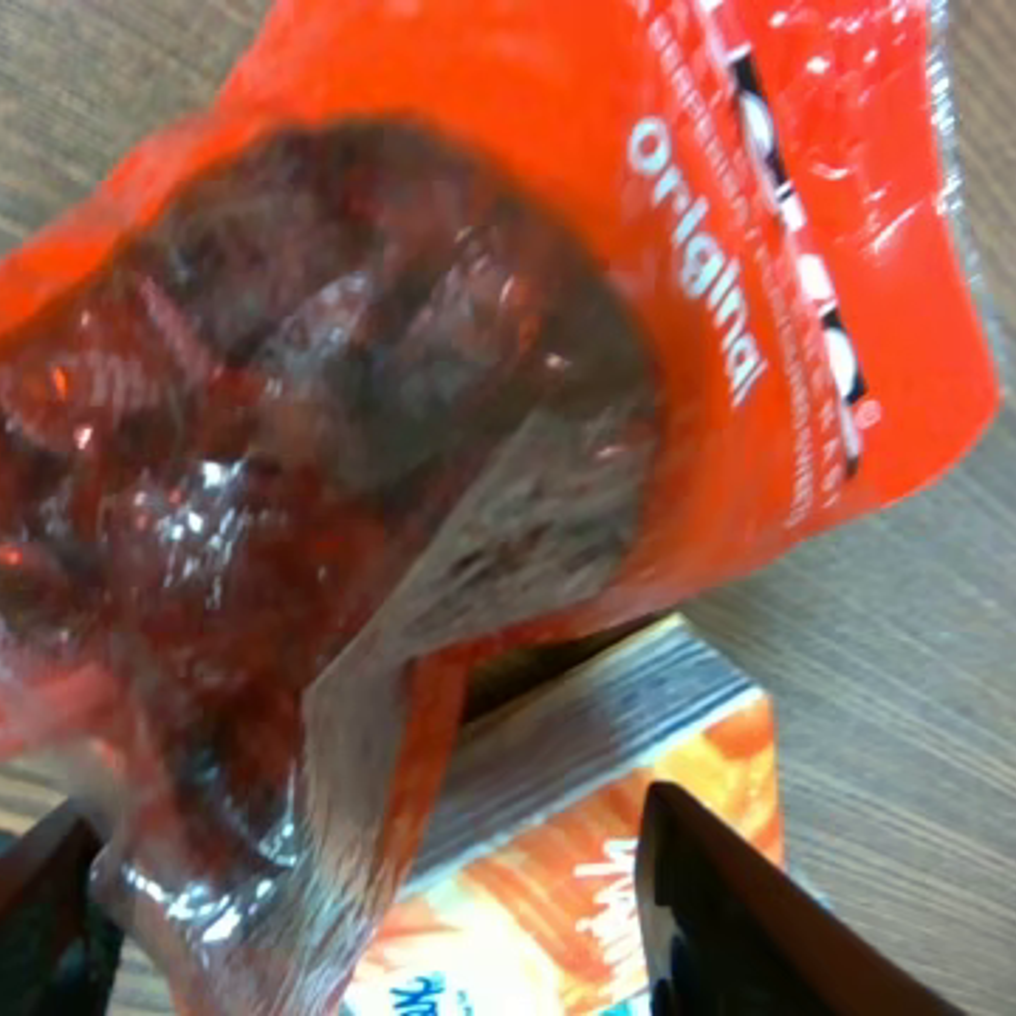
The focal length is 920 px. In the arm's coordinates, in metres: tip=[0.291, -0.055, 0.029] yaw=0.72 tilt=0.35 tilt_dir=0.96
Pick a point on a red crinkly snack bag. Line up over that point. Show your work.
Red crinkly snack bag: pixel (486, 334)
Where the gripper would land: (370, 828)
Error right in the image ≈ 0.011 m
Error up in the image ≈ 0.050 m
Image right, in the arm's axes = (cos(yaw), sin(yaw)) = (cos(0.72), sin(0.72)) = (0.752, 0.659)
Image up, in the arm's axes = (-sin(yaw), cos(yaw)) = (-0.659, 0.752)
Move = error right * image right + error up * image up = 0.011 * (0.752, 0.659) + 0.050 * (-0.659, 0.752) = (-0.025, 0.045) m
Target = tip + move = (0.291, -0.055) + (-0.025, 0.045) = (0.266, -0.010) m
Length of the move = sqrt((-0.025)^2 + 0.045^2) = 0.051 m
Lined up already (within 0.02 m)? 0.051 >= 0.02, so no
